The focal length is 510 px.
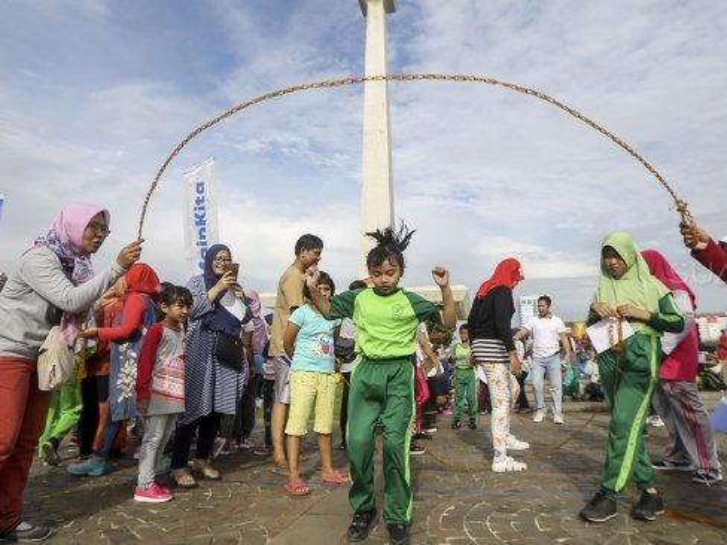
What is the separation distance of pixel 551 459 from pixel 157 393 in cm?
392

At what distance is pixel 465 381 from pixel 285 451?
438 centimetres

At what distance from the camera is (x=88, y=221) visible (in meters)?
3.17

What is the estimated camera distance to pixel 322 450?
14.3ft

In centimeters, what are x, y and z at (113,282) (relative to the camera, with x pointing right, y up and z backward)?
(-140, -5, -296)

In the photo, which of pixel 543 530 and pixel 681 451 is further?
pixel 681 451

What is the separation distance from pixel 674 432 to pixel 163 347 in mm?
4711

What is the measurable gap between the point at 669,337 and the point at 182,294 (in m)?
4.17

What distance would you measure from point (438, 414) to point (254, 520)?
7750mm

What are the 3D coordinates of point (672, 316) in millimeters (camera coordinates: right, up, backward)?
(2079, -296, -3314)

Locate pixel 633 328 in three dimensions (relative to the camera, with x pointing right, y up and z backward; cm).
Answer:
(181, -37, -332)

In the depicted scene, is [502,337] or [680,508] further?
[502,337]

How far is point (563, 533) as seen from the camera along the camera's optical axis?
2.98 metres

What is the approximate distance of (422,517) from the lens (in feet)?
11.1

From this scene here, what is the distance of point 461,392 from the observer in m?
8.32

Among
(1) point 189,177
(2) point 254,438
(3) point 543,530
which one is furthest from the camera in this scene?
(1) point 189,177

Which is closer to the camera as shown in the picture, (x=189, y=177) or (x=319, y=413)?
(x=319, y=413)

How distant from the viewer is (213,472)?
15.2 ft

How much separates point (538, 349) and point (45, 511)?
7.14 m

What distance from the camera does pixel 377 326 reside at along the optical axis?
10.6 feet

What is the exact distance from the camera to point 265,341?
258 inches

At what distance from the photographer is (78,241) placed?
3.15m

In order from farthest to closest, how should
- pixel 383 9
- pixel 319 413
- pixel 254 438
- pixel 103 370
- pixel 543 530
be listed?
pixel 383 9 → pixel 254 438 → pixel 103 370 → pixel 319 413 → pixel 543 530
